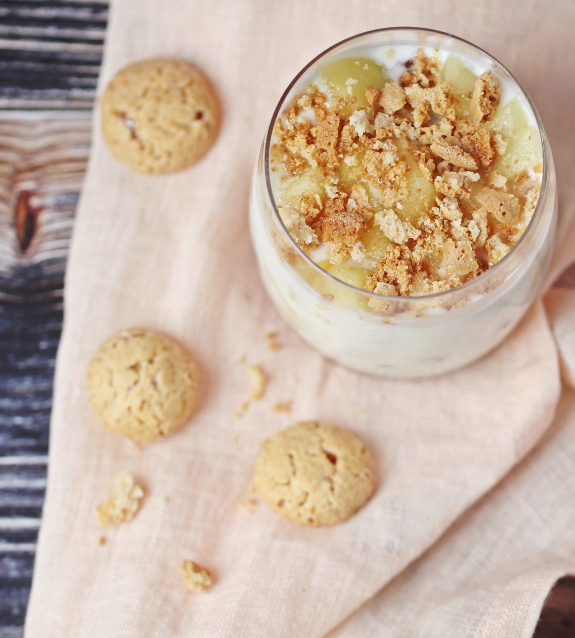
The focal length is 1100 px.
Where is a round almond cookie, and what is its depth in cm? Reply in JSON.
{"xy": [313, 473], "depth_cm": 34.6}
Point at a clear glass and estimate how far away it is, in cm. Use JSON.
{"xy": [400, 318], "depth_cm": 30.3}
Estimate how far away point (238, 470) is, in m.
0.363
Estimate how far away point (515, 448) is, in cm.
35.4
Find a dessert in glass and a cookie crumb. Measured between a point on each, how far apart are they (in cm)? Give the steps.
Dessert in glass: pixel (402, 202), depth ≈ 30.2 cm
Cookie crumb: pixel (120, 501), depth ≈ 35.2 cm
Gap across the image ≈ 12.4 cm
Depth gap = 35.2 - 30.2 = 5.0 cm
Total distance = √(gap across the image² + depth gap²) = √(12.4² + 5.0²) = 13.4 cm
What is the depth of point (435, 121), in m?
0.313
